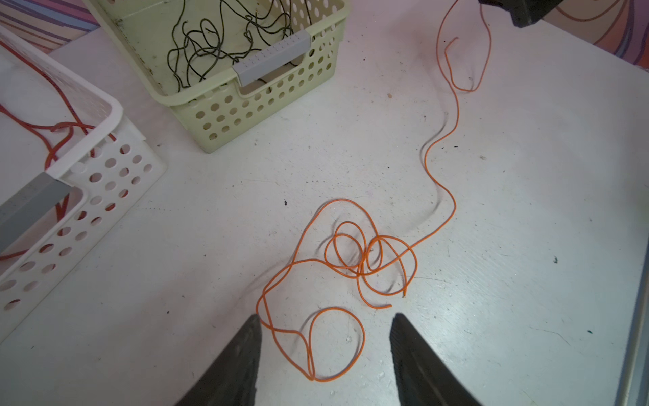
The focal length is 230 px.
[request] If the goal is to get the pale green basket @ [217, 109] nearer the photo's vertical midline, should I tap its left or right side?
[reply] Left
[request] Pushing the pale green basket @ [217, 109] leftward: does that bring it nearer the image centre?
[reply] No
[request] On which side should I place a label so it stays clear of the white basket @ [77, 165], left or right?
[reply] Right
